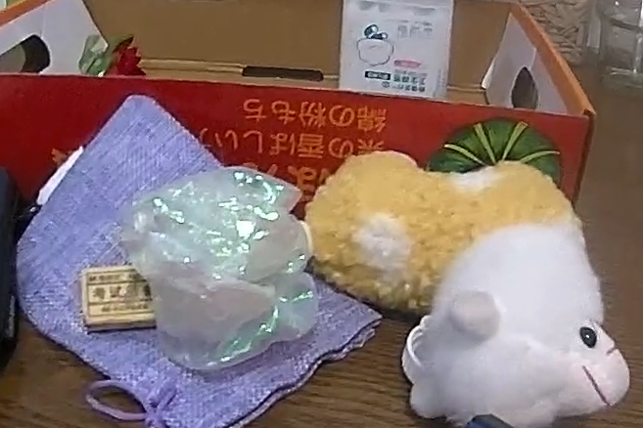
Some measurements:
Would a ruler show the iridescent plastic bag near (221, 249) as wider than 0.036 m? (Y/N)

Y

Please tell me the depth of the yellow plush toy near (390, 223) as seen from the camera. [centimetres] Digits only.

25.5

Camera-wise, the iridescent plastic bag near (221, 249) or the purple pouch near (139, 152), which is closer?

iridescent plastic bag

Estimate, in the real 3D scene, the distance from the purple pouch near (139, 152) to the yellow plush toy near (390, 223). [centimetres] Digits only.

10.8

